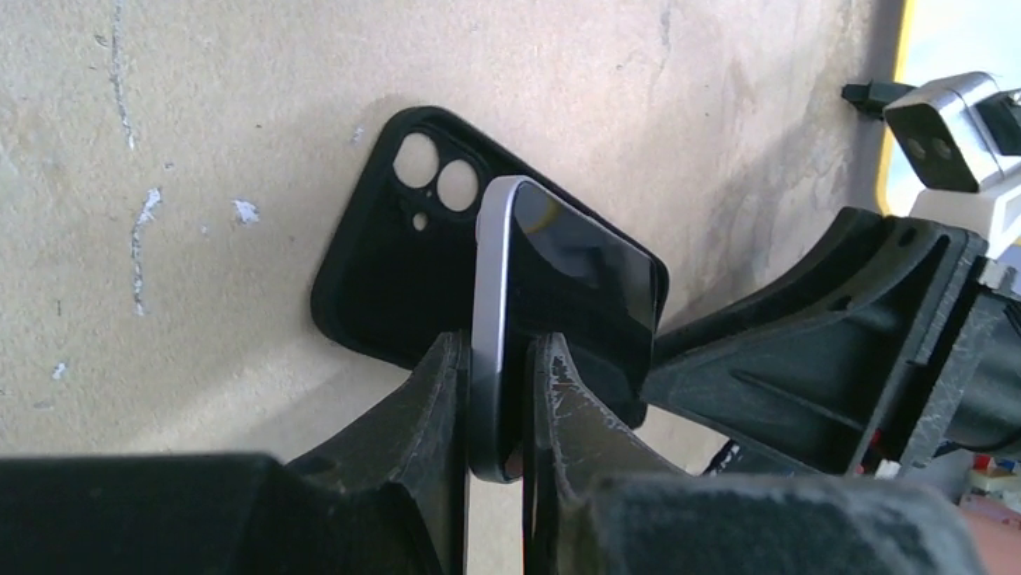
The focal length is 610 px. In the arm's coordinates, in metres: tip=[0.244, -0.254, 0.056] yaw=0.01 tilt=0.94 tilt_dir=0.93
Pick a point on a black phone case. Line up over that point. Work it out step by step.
Black phone case: at (393, 286)
Spot straight below the gripper: (403, 306)
Error right in the picture ≈ -0.003 m
Error up in the picture ≈ 0.006 m
Picture right, in the arm's axes = (cos(yaw), sin(yaw)) = (cos(0.01), sin(0.01)) = (1.000, 0.010)
Picture up, in the arm's axes = (-sin(yaw), cos(yaw)) = (-0.010, 1.000)
Move = error right · picture right + error up · picture up = -0.003 · (1.000, 0.010) + 0.006 · (-0.010, 1.000) = (-0.003, 0.006) m
Goal = tip + move = (0.244, -0.254) + (-0.003, 0.006) = (0.241, -0.248) m
Length of the move = √((-0.003)² + 0.006²) = 0.007 m
Already lined up (within 0.02 m)? 0.007 < 0.02, so yes
